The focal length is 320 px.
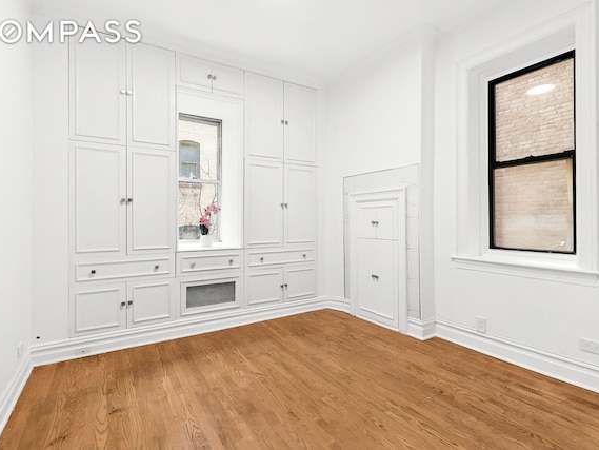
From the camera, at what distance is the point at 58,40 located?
8.92 ft

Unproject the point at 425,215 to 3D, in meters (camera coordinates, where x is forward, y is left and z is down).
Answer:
(3.30, -1.29, -0.10)

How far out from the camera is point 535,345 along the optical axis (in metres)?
2.59

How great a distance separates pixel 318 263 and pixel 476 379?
229 centimetres

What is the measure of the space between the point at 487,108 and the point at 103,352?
4273 millimetres

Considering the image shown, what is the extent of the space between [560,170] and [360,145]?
1.96 m

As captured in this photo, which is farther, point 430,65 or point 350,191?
point 350,191

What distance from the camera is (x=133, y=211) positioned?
120 inches

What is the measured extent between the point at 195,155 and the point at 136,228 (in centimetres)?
135

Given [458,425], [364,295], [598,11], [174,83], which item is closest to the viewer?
[458,425]

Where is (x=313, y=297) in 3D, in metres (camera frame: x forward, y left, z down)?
(4.27, -0.18, 0.97)

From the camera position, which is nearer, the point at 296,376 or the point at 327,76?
the point at 296,376

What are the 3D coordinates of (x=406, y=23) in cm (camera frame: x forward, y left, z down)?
(313, -104, -196)

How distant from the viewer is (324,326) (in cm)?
360

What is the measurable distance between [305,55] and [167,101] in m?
1.64

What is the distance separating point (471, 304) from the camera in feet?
9.96

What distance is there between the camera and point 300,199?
4.18 metres

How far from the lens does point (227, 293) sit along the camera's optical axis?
364 cm

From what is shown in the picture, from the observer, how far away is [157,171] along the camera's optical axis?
3.17 meters

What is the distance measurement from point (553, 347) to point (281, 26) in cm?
361

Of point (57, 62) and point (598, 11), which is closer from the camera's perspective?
point (598, 11)

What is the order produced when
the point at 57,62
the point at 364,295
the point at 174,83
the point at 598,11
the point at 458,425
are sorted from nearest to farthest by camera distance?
the point at 458,425 < the point at 598,11 < the point at 57,62 < the point at 174,83 < the point at 364,295

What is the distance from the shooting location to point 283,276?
13.2 ft
